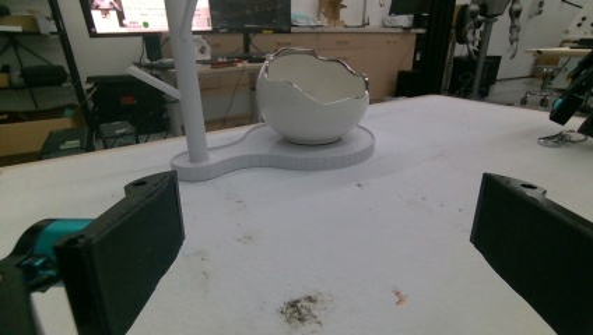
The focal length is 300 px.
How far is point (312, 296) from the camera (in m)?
0.170
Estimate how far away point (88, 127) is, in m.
1.573
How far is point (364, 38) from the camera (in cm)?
295.7
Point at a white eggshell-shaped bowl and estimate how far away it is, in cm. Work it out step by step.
Position in the image: (330, 110)
Edges: (259, 78), (360, 119)
Size in pixels = sqrt((360 - 259)^2 + (119 - 78)^2) = 109 px
Real size: about 12.3 cm
Depth = focal length * real size / size in pixels = 300 * 12.3 / 109 = 33.9 cm
